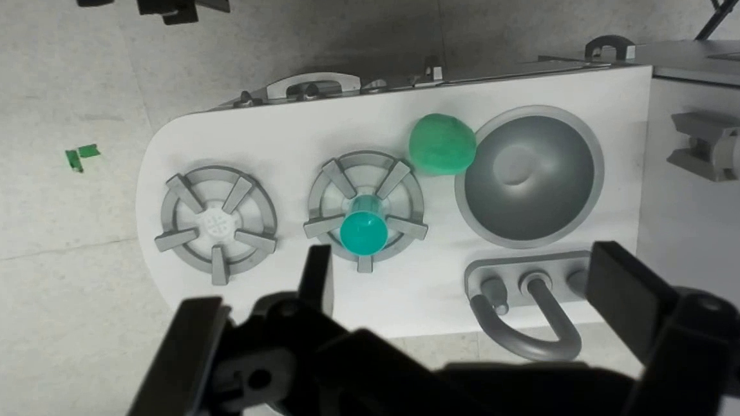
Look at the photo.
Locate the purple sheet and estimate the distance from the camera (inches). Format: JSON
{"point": null, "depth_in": null}
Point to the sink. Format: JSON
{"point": [541, 185]}
